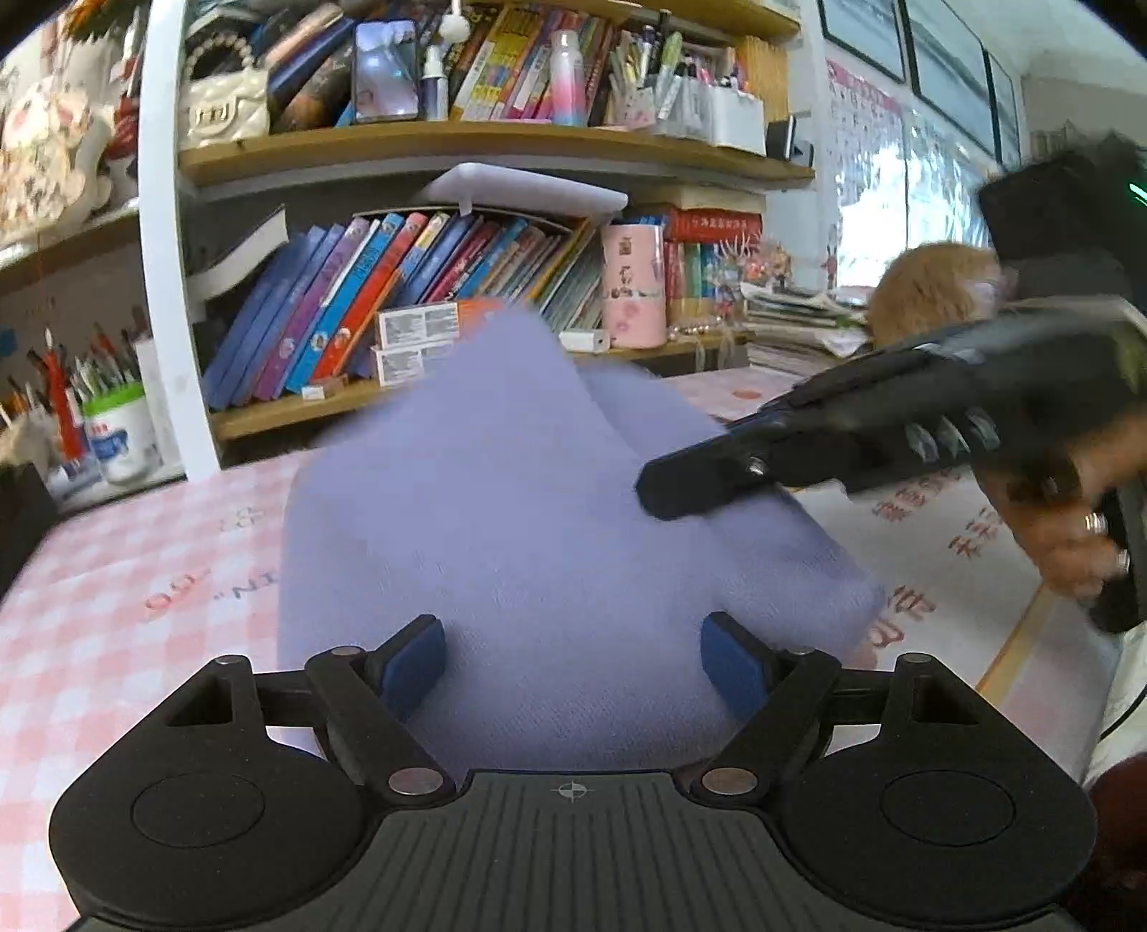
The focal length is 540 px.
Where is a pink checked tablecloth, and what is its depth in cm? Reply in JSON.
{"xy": [130, 574], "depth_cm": 28.3}
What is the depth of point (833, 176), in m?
0.728
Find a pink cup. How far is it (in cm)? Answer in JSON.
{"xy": [631, 295], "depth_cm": 63.7}
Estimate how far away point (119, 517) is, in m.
0.367
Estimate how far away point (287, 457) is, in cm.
47.6
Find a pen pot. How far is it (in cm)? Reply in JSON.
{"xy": [119, 438], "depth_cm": 42.3}
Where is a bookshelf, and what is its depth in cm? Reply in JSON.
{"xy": [502, 146], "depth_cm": 54.1}
